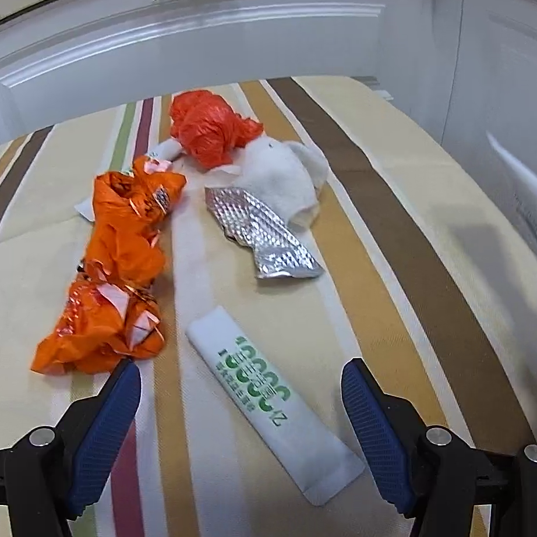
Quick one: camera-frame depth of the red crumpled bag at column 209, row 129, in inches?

Maybe 8.5 in.

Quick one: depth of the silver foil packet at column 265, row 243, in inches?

Maybe 6.7 in.

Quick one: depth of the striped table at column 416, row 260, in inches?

Maybe 6.7 in.

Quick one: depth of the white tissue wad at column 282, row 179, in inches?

Maybe 7.2 in.

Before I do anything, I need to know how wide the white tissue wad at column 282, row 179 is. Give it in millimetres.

Something like 43 mm.

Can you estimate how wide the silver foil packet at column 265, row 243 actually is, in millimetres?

Around 23 mm, I'd say.

